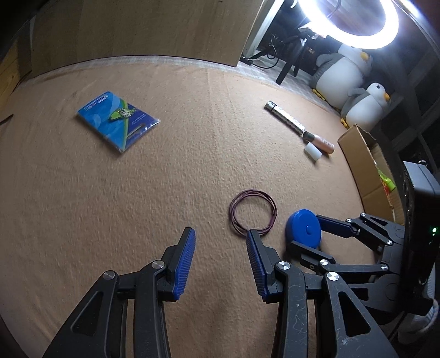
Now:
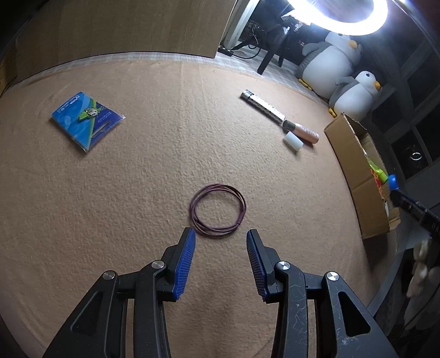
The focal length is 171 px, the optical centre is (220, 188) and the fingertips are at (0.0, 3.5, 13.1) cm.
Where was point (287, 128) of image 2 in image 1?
[307, 139]
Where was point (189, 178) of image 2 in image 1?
[227, 183]
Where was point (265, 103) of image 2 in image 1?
[287, 114]
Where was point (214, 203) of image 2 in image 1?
[249, 207]
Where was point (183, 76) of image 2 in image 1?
[210, 84]
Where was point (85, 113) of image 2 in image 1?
[117, 113]
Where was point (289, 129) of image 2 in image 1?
[309, 140]
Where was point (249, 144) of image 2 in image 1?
[276, 154]
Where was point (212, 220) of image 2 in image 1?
[248, 223]
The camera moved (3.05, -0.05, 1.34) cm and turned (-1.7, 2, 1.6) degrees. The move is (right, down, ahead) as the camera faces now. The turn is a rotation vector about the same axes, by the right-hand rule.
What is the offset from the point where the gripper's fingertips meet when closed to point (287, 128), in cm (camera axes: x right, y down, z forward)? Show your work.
Same point in image 1: (307, 139)
Lens distortion: too large to triangulate
Depth by eye ≈ 24.7 cm
Right of the camera ≈ 10.8 cm
Down from the camera ≈ -9.5 cm
From the fingertips = (right, down, depth) − fingertips = (10.8, -9.5, 24.7) − (0.0, 3.5, 13.1) = (10.8, -13.0, 11.6) cm
Between the fingers? no
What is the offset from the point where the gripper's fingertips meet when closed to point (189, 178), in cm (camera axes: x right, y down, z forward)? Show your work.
Same point in image 1: (227, 183)
Lens distortion: small
Corrected for the turn = (227, 183) rotated by (1.7, -2, -1.6) degrees = (221, 178)
Shift in x = 221 − 189 = 32 px
Pixels from centre = 221 − 220 = 1 px
Depth = (focal length × move right − pixels from centre × move ahead) / shift = (171 × 3.05 − 1 × 1.34) / 32 = (521.55 − 1.34) / 32 = 520.21 / 32 = 16.3 cm
Right of the camera = (x − centre x) × depth / focal length = (189 − 220) × 16.3 / 171 = -3.0 cm
Down from the camera = (y − centre y) × depth / focal length = (178 − 188) × 16.3 / 171 = -1.0 cm
From the fingertips = (right, down, depth) − fingertips = (-3.0, -1.0, 16.3) − (0.0, 3.5, 13.1) = (-3.0, -4.5, 3.2) cm
Between the fingers? no
